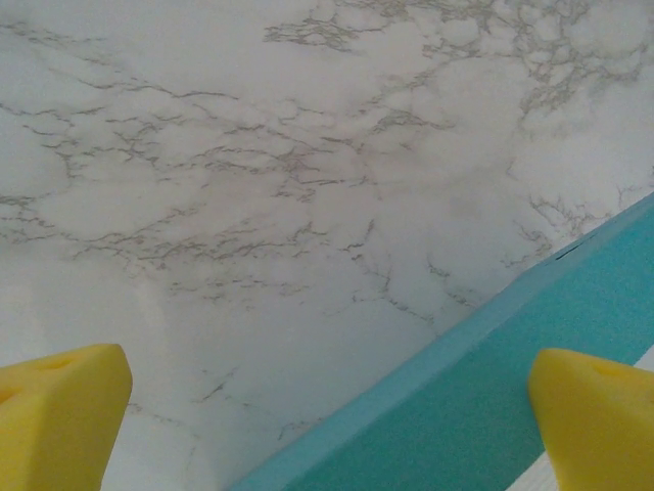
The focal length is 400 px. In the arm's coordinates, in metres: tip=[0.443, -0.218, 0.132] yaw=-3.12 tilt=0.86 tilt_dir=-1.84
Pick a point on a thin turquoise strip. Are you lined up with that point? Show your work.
Thin turquoise strip: pixel (446, 423)
Spot straight below the gripper: (258, 367)
Gap right in the image ≈ 0.024 m
Gap up in the image ≈ -0.012 m
Image right, in the arm's axes = (cos(yaw), sin(yaw)) = (cos(-3.12), sin(-3.12)) = (-1.000, -0.022)
Image up, in the arm's axes = (-sin(yaw), cos(yaw)) = (0.022, -1.000)
Move = gap right × image right + gap up × image up = 0.024 × (-1.000, -0.022) + (-0.012) × (0.022, -1.000) = (-0.024, 0.011) m
New position = tip + move = (0.443, -0.218) + (-0.024, 0.011) = (0.419, -0.207) m
Distance to move = √((-0.024)² + 0.011²) = 0.026 m
Lined up (within 0.02 m)? 0.026 ≥ 0.02, so no
